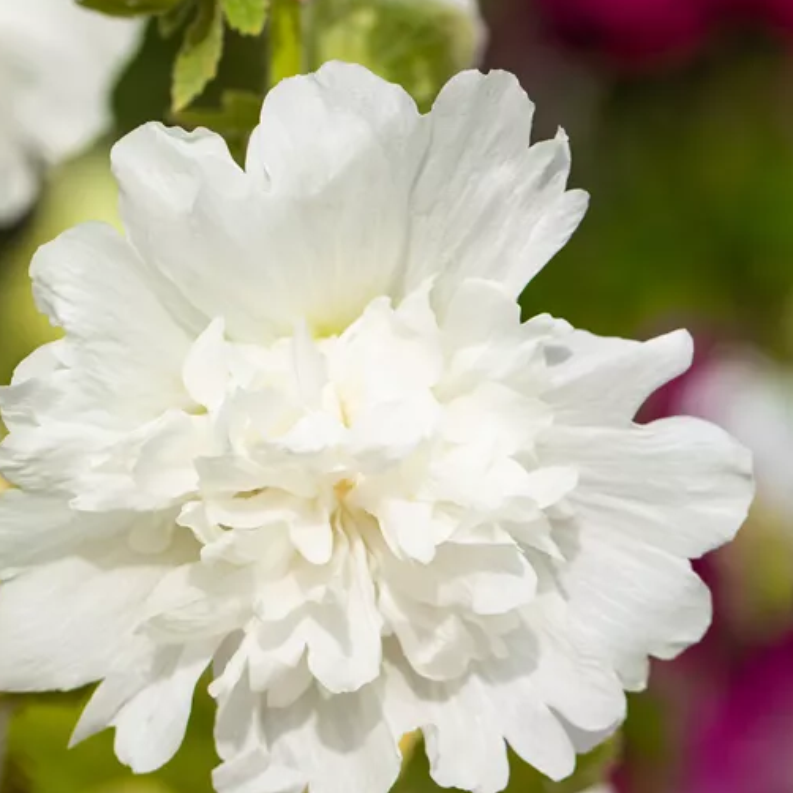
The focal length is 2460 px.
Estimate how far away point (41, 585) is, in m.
0.29
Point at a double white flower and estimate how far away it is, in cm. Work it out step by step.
Position in the image: (346, 455)
Edges: (119, 146), (605, 727)
Span in pixels = sqrt((605 - 119)^2 + (727 - 146)^2) = 757 px
Real span ≈ 8.8 cm
Distance from the camera = focal length * real span / span in pixels = 2460 * 8.8 / 757 = 28.6 cm
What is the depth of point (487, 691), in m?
0.29
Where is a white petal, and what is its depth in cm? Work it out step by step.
Position in the image: (278, 206)
Edges: (146, 256), (417, 152)
Span in pixels = sqrt((417 - 146)^2 + (256 - 152)^2) = 290 px
Real span ≈ 3.3 cm
Distance from the camera = focal length * real span / span in pixels = 2460 * 3.3 / 290 = 28.0 cm
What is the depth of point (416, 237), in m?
0.29
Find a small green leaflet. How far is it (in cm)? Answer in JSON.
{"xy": [199, 51], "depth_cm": 30.5}
